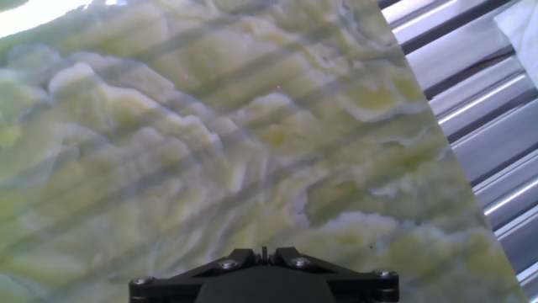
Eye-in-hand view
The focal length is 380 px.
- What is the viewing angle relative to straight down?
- About 8°
